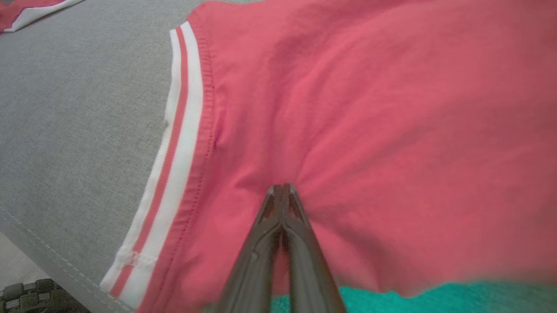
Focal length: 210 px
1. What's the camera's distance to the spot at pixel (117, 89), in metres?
0.169 m
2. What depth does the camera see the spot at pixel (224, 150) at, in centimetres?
10.3 cm
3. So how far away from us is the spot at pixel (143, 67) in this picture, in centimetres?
17.5 cm
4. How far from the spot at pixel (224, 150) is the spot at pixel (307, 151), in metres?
0.040 m
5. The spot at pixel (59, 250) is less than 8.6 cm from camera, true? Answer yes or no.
No
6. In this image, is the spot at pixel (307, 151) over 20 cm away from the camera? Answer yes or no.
No
